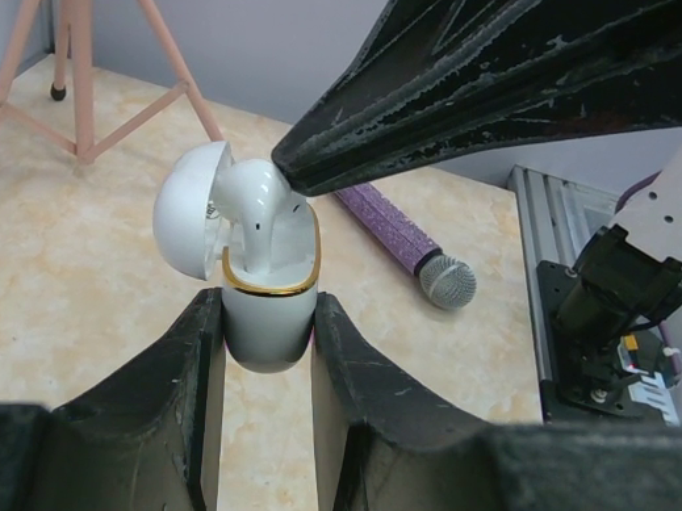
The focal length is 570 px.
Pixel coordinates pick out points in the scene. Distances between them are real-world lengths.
Input: Now find how far point <615, 394> is from point <552, 413>.
Output: 2.8 inches
Input: Judging from the image, how far is point <250, 246> from point <397, 126>?
Output: 1.6 inches
Input: From where this photo was taken, how far away is point <615, 394>?
Output: 22.6 inches
Input: If you stretched a string from point <170, 388> straight to point <129, 30>, how long would it be?
Output: 33.5 inches
Input: Is point <609, 172> further away from the camera than point <250, 246>?
Output: yes
